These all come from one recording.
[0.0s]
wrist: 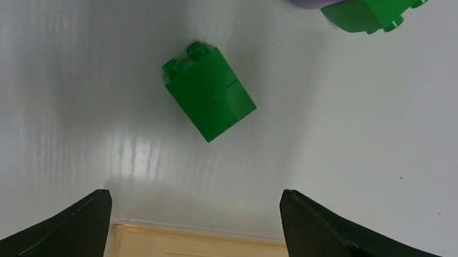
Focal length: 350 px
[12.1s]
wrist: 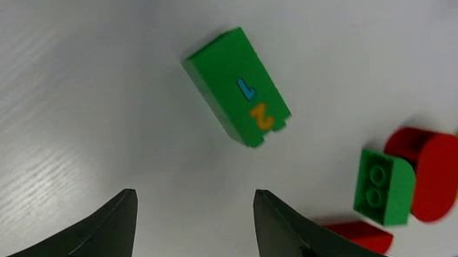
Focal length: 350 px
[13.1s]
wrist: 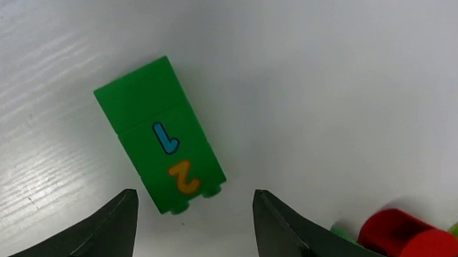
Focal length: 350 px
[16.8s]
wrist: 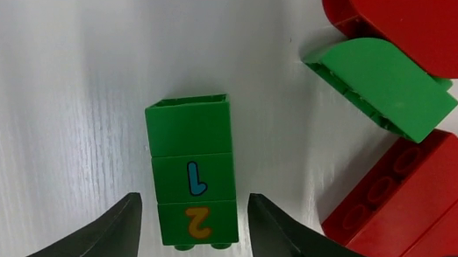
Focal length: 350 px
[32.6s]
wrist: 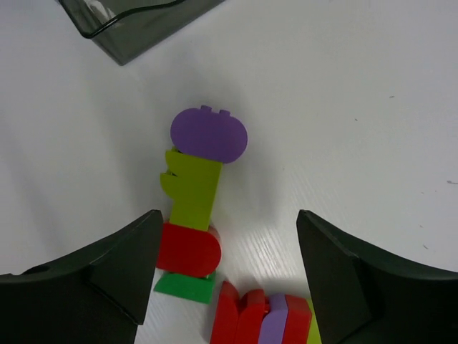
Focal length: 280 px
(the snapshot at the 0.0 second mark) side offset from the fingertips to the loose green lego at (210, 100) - right by 0.8 cm
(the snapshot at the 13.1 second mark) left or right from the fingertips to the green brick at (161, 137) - left
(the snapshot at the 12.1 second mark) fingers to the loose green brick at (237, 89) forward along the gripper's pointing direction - 6.4 cm
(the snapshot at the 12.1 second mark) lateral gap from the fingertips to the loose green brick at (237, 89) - right by 2.4 cm
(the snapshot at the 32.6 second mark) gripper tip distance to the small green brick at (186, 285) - 11.1 cm
